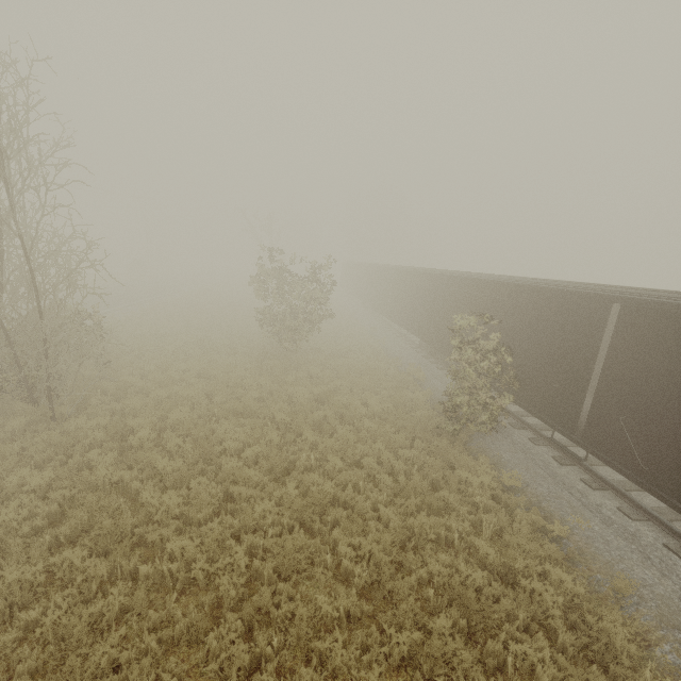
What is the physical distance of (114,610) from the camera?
16.3 ft

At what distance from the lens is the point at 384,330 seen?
26.8 m

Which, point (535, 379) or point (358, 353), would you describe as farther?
point (358, 353)

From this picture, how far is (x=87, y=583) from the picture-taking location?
204 inches

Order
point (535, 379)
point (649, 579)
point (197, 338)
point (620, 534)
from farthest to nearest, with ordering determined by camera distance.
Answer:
point (197, 338)
point (535, 379)
point (620, 534)
point (649, 579)

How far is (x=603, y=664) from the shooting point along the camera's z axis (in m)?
5.24

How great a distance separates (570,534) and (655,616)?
1.76m

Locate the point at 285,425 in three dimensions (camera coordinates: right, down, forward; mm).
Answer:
(-1734, 2677, 10773)

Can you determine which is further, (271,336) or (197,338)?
(197,338)

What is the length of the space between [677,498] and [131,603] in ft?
31.2

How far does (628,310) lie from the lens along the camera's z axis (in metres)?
7.46

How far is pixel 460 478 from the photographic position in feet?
29.5

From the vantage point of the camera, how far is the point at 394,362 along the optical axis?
1864 centimetres

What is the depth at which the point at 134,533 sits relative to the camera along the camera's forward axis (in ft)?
21.6

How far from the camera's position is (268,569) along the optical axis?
19.0 feet

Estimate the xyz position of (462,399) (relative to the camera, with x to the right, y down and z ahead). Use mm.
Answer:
(3712, 1799, 10375)

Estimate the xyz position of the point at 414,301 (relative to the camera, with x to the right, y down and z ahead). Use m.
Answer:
(4.37, -2.30, 20.14)

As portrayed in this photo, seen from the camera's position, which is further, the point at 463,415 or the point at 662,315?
the point at 463,415

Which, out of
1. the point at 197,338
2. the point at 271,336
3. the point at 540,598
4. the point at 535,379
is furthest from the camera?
the point at 197,338

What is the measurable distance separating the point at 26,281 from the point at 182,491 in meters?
7.19

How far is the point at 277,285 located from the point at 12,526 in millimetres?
13993

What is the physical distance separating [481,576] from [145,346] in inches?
675
